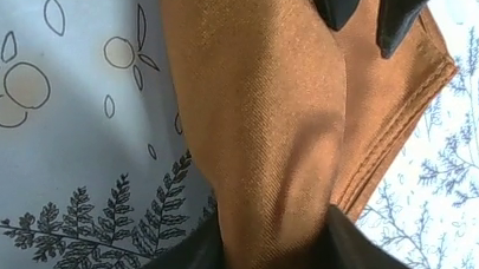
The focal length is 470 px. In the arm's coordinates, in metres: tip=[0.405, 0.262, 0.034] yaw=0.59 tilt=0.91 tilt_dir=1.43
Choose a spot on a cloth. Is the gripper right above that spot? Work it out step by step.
Cloth: pixel (296, 113)
Going straight down, the gripper lands at: (246, 200)
Offset right in the picture ≈ -0.009 m (as if seen from straight overhead; perspective puts the point's pixel right of the landing spot)
Offset up in the picture ≈ 0.036 m
Picture right, in the arm's axes = (cos(yaw), sin(yaw)) = (cos(0.59), sin(0.59)) = (0.831, 0.556)
Picture up, in the arm's axes = (-sin(yaw), cos(yaw)) = (-0.556, 0.831)
Move = offset right × picture right + offset up × picture up = -0.009 × (0.831, 0.556) + 0.036 × (-0.556, 0.831) = (-0.027, 0.025) m
Target = tip + move = (0.405, 0.262) + (-0.027, 0.025) = (0.378, 0.287) m
Length of the move = √((-0.027)² + 0.025²) = 0.037 m
Lined up (within 0.02 m)? 0.037 ≥ 0.02, so no
